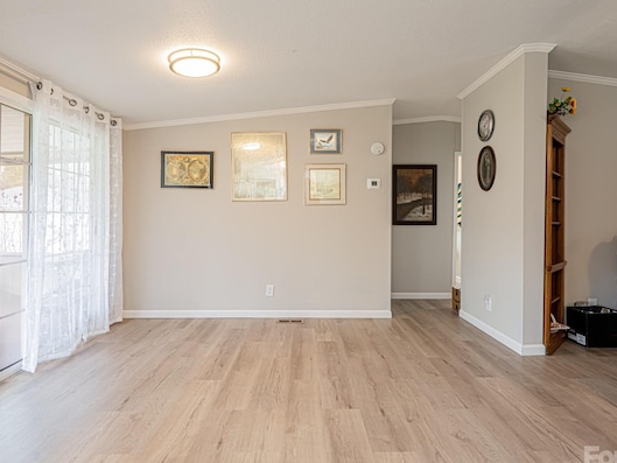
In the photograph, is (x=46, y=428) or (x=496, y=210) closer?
(x=46, y=428)

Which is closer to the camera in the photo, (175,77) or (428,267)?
(175,77)

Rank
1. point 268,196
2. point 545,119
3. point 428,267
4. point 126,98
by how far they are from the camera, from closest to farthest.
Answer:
point 545,119, point 126,98, point 268,196, point 428,267

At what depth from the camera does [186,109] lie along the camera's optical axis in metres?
4.37

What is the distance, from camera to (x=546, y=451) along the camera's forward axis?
1.83m

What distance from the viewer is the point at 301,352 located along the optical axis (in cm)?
341

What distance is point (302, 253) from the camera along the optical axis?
469 centimetres

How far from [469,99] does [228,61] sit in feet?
9.28

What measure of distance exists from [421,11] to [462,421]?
2.61m

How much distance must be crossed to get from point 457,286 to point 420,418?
3.46m

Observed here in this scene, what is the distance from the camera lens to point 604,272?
12.2 ft

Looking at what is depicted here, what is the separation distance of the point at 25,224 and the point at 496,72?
4443mm

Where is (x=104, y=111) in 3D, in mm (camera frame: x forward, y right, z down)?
(4284, -2202, -1303)

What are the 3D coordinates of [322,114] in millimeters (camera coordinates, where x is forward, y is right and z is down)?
(4658, 182, -1425)

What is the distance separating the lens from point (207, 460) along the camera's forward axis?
1861 millimetres

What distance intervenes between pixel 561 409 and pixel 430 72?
3090mm

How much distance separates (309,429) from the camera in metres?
2.10

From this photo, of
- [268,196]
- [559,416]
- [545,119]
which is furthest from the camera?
[268,196]

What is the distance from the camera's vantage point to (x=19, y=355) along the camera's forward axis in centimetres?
322

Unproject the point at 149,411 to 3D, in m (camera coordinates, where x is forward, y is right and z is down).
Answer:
(2.38, -0.96, 1.10)

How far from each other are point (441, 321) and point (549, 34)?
309 centimetres

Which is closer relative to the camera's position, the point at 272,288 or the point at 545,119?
the point at 545,119

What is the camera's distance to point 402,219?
5850mm
